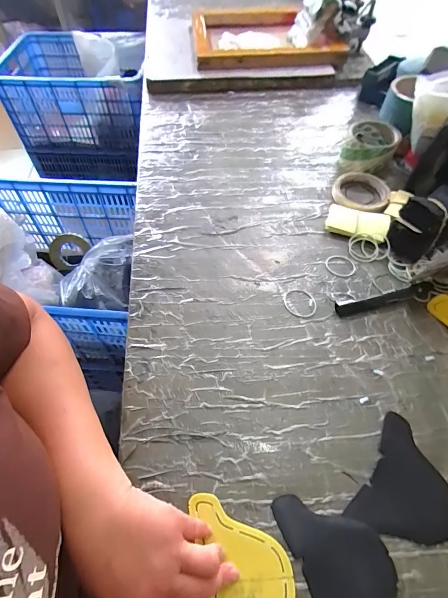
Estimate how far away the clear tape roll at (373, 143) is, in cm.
63.1
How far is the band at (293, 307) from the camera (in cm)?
48.6
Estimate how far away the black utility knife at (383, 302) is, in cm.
47.2
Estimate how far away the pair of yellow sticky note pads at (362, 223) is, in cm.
55.9
